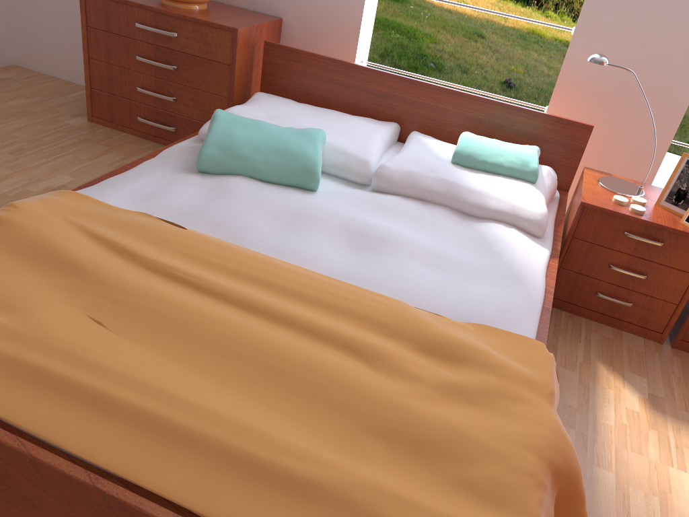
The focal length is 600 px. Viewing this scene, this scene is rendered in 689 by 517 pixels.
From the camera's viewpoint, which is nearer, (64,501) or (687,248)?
(64,501)

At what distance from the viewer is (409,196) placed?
206cm

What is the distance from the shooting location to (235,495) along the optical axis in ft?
3.19

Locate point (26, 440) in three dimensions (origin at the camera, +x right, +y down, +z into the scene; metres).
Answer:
(-0.55, 0.31, 1.03)

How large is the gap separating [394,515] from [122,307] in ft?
2.38

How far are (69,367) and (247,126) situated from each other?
3.78ft

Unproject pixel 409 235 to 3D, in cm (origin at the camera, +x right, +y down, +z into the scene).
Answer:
(20, -7, 182)

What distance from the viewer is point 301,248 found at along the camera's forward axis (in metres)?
1.63

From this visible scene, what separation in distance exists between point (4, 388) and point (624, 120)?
2.40m

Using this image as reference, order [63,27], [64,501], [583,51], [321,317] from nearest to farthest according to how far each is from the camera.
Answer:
[64,501] < [321,317] < [583,51] < [63,27]

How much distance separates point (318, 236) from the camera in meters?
1.73

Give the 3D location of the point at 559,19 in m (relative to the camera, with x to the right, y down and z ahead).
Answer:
(1.53, -1.70, 4.25)

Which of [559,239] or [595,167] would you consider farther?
[595,167]

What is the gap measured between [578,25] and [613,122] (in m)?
0.42

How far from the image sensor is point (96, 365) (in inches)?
44.5

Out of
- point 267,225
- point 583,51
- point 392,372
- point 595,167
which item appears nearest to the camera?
point 392,372

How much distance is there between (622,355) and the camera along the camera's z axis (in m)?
2.01

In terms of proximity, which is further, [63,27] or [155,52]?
[63,27]

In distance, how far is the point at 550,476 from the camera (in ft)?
3.69

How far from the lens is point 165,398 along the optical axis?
3.58 feet

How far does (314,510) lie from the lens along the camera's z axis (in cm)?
96

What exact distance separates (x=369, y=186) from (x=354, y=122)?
0.39 m

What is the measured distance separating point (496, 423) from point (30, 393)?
87 centimetres
